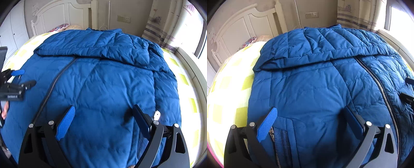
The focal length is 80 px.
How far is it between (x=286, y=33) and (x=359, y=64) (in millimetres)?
241

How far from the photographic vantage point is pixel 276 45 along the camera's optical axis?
182 mm

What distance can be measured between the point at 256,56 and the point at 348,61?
35.5 centimetres

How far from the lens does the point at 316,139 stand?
8.7 cm

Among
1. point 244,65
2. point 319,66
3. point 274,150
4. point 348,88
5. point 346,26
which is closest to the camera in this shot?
point 274,150

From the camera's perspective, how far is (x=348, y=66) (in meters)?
0.146

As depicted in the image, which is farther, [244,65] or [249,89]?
[244,65]

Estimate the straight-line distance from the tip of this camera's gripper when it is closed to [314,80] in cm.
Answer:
4.5

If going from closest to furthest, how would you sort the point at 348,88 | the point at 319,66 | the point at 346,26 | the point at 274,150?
the point at 274,150, the point at 348,88, the point at 319,66, the point at 346,26

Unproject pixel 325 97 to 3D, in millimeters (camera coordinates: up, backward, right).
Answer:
(-16, -116, 23)

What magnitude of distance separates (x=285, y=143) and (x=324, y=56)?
16.8 centimetres

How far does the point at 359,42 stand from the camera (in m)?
0.162

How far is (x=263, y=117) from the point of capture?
0.078 meters

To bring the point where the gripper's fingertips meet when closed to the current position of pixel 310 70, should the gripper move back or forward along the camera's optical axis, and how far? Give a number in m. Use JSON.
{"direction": "forward", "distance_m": 0.025}

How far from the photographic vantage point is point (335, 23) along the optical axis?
844mm

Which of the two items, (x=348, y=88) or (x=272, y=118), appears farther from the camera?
(x=348, y=88)

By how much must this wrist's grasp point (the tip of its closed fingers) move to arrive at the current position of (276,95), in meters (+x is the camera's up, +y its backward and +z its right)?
(0.018, -0.003, -0.059)

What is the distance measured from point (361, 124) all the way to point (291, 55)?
16.7 cm

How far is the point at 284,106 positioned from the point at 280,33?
1.041 meters

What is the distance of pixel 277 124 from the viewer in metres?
0.103

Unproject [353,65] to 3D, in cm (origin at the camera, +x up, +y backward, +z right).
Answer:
(4.2, -14.6, 9.2)

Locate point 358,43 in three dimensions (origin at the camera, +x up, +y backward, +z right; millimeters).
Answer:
(112, -161, 126)

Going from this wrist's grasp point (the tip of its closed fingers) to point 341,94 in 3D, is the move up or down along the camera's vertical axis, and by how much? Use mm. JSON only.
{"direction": "up", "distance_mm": 23}

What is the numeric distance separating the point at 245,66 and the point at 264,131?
0.933 feet

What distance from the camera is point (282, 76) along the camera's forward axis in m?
0.160

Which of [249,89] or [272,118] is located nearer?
[272,118]

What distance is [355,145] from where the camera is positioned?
0.073 meters
